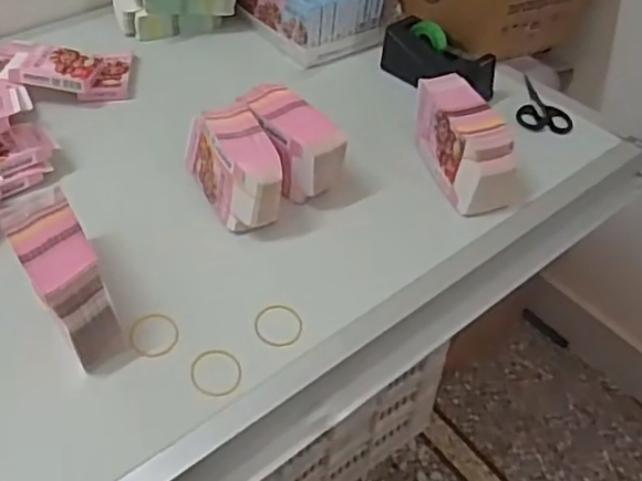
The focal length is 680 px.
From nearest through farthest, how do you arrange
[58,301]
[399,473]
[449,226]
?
1. [58,301]
2. [449,226]
3. [399,473]

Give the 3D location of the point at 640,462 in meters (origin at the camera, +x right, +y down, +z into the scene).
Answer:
(0.586, 0.398, 1.418)

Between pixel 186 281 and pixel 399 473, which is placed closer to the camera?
pixel 186 281

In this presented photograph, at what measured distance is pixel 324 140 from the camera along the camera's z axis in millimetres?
723

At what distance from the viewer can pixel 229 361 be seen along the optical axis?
621mm

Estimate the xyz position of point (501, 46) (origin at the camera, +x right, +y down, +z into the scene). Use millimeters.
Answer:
(261, -285, 986)

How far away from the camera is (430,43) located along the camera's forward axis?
0.918 meters

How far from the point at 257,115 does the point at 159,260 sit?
0.615 feet

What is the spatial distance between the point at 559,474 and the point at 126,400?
1.018 meters

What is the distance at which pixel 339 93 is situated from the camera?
100.7cm

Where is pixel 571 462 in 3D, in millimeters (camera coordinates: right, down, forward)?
(455, 396, 1396)

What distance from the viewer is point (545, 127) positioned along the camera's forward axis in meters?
0.904

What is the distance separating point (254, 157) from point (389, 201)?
0.593 feet

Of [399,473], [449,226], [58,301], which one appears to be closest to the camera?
[58,301]

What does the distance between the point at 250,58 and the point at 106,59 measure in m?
0.265

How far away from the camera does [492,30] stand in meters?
0.943

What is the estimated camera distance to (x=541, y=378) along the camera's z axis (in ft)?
4.942

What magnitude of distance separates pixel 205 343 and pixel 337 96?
0.503 metres

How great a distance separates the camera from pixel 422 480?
4.335 feet

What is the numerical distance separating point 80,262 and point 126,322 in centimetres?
8.9

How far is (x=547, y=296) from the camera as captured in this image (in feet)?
5.208
